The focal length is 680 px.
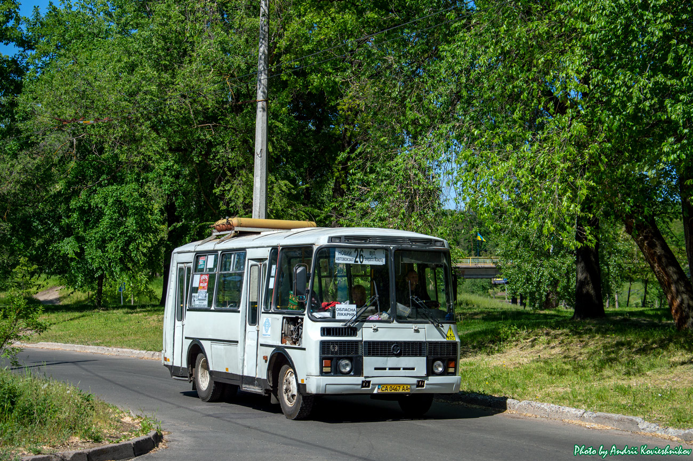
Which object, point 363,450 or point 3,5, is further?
point 3,5

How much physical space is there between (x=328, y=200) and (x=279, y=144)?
166 inches

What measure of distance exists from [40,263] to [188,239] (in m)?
10.7

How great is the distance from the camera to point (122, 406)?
35.9 ft

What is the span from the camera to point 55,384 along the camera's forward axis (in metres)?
9.00

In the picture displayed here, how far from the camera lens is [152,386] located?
14.1m

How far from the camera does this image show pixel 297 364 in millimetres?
9750

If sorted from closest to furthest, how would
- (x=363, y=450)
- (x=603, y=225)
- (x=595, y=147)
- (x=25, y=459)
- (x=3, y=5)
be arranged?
1. (x=25, y=459)
2. (x=363, y=450)
3. (x=595, y=147)
4. (x=603, y=225)
5. (x=3, y=5)

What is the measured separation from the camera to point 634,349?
14.5 metres

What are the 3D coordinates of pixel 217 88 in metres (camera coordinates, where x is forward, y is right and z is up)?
(24.19, -4.62, 5.06)

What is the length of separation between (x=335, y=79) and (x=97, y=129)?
34.4 ft

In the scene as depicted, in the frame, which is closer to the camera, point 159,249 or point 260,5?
point 260,5

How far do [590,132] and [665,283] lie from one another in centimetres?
520

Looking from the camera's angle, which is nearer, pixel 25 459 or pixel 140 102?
pixel 25 459

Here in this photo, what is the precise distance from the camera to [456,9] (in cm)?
1861

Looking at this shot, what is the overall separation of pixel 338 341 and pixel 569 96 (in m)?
7.75

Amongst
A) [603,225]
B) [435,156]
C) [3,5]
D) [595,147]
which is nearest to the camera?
[595,147]

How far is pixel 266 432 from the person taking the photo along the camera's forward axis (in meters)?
9.07

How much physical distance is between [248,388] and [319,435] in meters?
2.45

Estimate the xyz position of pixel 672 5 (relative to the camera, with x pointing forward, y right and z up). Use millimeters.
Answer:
(10781, 5191, 3587)

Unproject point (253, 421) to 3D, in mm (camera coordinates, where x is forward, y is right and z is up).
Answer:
(10078, -1385, -2837)

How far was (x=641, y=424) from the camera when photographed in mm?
9188

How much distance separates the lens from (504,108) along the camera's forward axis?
14891 mm
